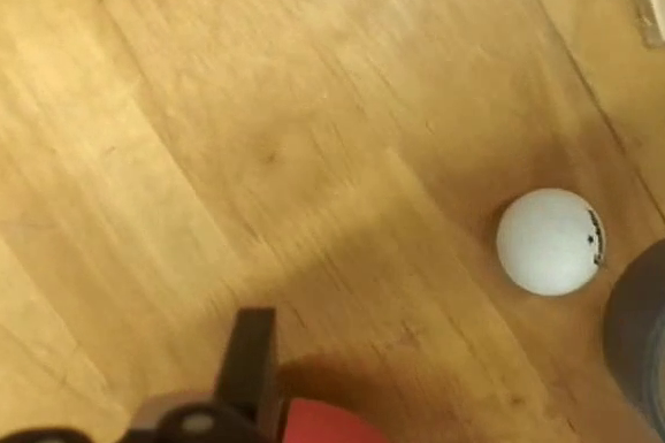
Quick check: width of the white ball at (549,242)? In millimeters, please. Probably around 40 mm.
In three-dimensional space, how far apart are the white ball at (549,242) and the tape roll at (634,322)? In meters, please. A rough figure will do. Around 0.04 m, point to point.
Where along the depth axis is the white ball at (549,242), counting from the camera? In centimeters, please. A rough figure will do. The depth is 31 cm.
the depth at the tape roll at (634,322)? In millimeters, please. The tape roll at (634,322) sits about 310 mm away.
